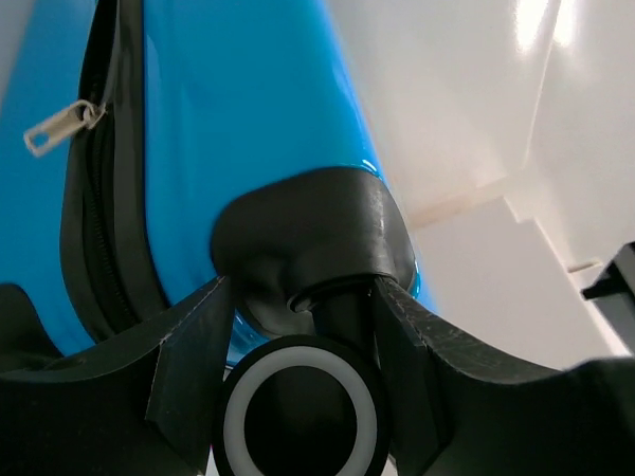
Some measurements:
Q1. For this image, determine the depth of the spot at pixel (476,407). No need to be exact.
A1. Approximately 5 centimeters.

Q2. Which has the lower depth value, the spot at pixel (528,231) or the wheel housing at pixel (315,227)?
A2. The wheel housing at pixel (315,227).

Q3. Tell me the distance between the spot at pixel (499,160) and the wheel housing at pixel (315,227). No need to be exact.
A3. Approximately 86 centimeters.

Q4. how much deeper in the frame is the spot at pixel (556,294) than the spot at pixel (387,65)
No need to be exact.
A4. Approximately 20 centimeters.

Q5. What depth does the camera see the spot at pixel (632,220) at? No need to be exact.
A5. Approximately 128 centimeters.

